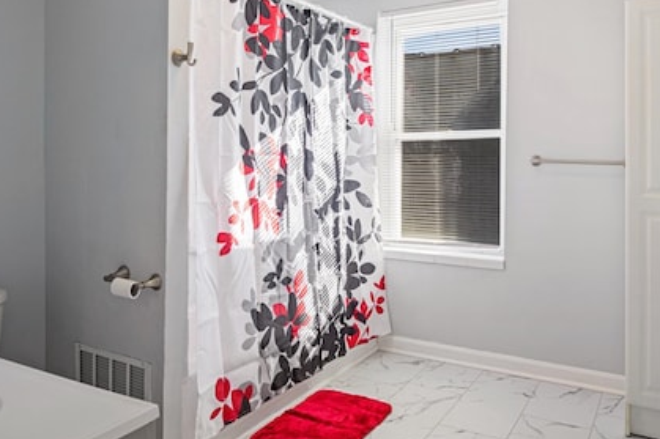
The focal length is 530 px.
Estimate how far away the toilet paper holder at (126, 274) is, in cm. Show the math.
Endpoints: (104, 274), (161, 283)
Actual size ≈ 20.5 cm
Apparent size = √((161 − 104)² + (283 − 274)²) = 58 px
Distance = focal length × actual size ÷ apparent size = 530 × 20.5 ÷ 58 = 187.3 cm
